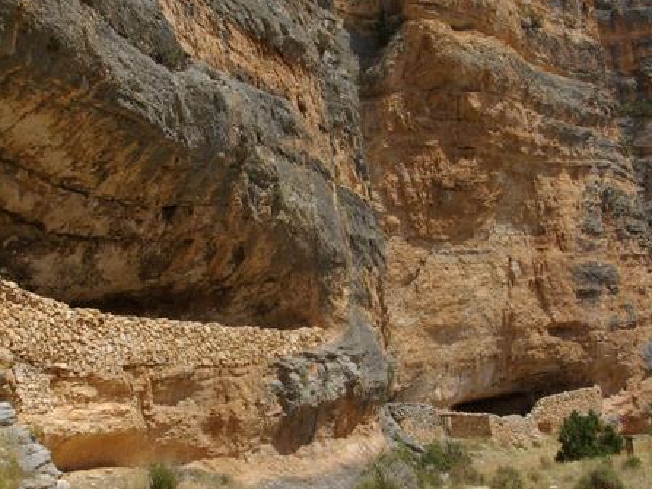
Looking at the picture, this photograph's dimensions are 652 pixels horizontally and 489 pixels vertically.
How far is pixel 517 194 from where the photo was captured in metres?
27.6

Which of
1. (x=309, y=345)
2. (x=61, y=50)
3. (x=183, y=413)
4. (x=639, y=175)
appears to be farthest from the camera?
(x=639, y=175)

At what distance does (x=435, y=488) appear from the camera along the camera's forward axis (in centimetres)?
1596

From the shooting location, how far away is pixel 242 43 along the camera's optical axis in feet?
53.3

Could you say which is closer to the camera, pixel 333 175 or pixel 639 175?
pixel 333 175

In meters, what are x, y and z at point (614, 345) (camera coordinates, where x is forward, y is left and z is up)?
(28.66, -8.69, -3.03)

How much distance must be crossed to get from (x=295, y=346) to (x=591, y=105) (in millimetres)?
18241

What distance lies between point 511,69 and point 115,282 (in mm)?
16507

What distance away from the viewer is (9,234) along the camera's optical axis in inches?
482

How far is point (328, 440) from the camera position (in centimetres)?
1639

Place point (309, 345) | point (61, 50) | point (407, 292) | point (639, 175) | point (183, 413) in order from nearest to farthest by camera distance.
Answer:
point (61, 50)
point (183, 413)
point (309, 345)
point (407, 292)
point (639, 175)

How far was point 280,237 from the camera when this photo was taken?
15834 mm

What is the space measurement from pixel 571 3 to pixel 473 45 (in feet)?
22.7

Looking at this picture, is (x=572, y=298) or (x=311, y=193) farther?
(x=572, y=298)

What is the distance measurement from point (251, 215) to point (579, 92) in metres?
18.2

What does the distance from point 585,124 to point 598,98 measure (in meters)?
1.59

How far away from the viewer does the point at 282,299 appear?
656 inches

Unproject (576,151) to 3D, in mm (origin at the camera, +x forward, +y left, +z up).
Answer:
(29231, -7702, 2872)

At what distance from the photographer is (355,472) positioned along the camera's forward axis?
16114 millimetres

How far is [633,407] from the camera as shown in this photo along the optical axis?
28.7m

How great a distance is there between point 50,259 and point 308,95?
293 inches

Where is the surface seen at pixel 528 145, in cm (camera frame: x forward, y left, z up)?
(2756, -588, 288)
